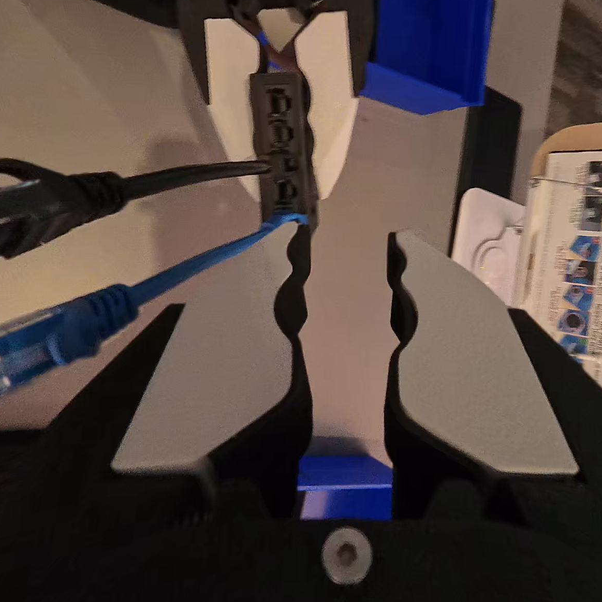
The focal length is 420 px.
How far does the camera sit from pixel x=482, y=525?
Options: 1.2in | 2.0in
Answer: 2.0in
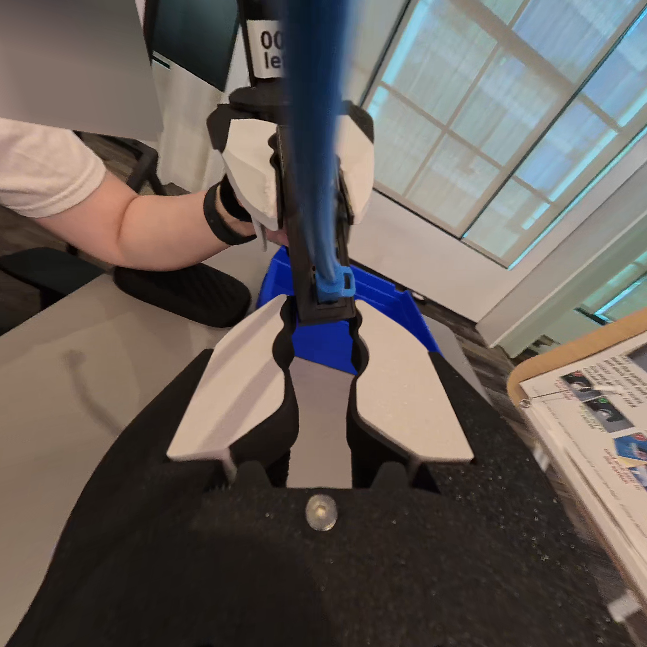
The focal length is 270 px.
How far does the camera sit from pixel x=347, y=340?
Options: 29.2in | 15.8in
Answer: 15.8in
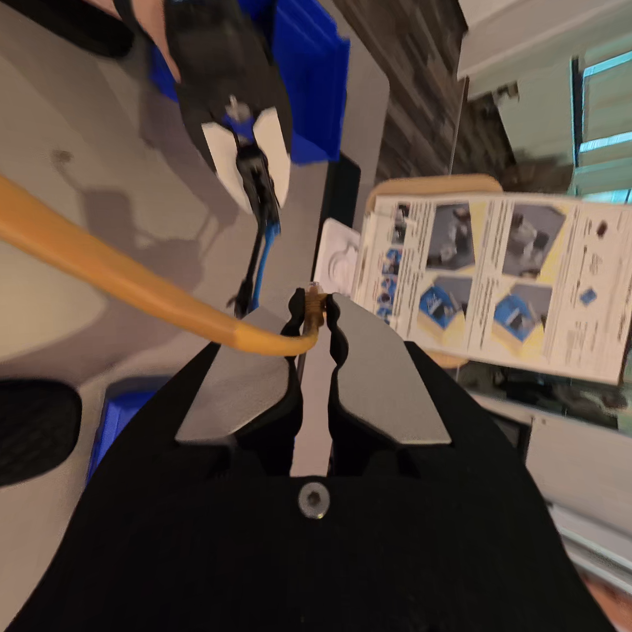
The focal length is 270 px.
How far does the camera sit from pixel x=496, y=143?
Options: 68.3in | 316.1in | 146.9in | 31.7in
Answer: 146.9in
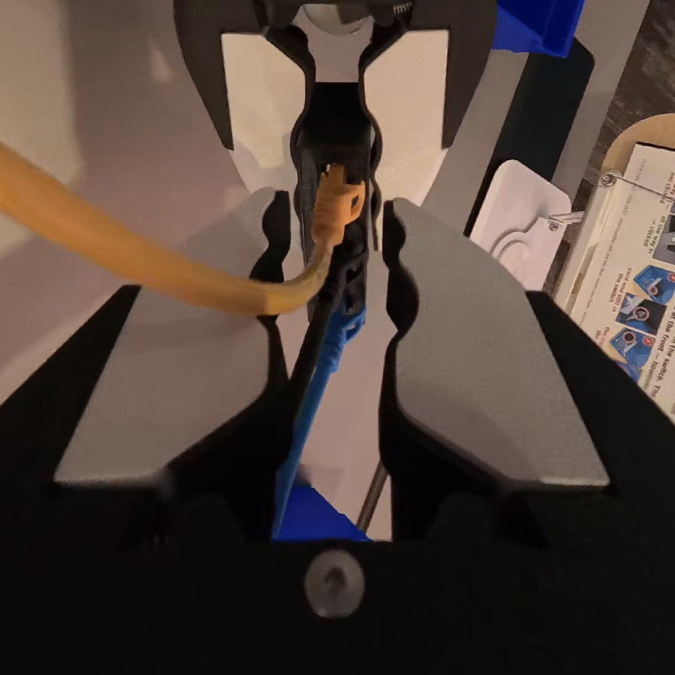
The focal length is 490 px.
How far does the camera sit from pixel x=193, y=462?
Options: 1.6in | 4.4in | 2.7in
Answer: 2.7in
